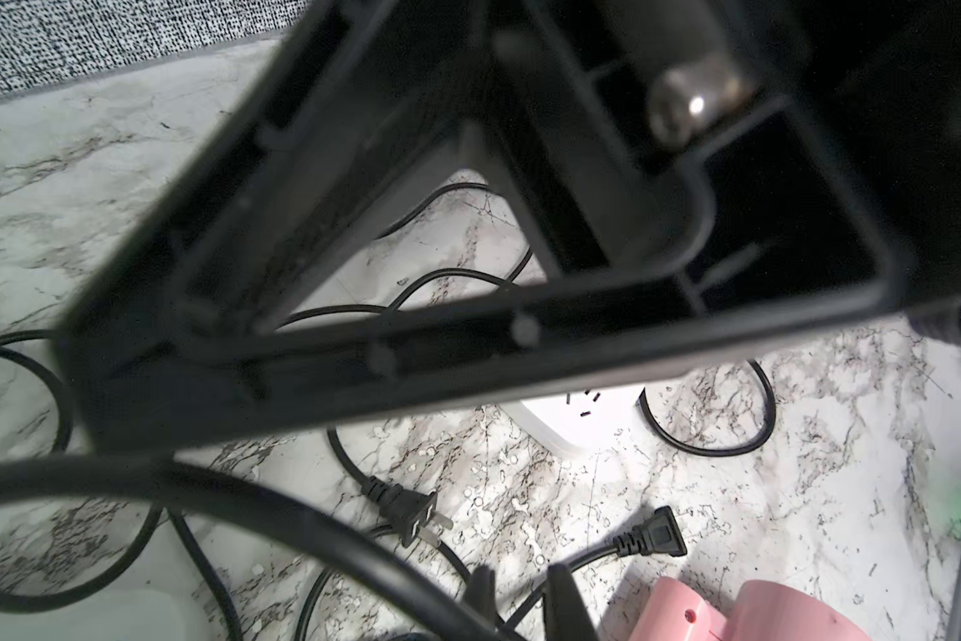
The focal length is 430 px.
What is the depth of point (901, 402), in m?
0.370
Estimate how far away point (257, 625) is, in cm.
20.3
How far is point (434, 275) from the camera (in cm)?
31.3
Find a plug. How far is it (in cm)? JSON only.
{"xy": [654, 536], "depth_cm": 25.4}
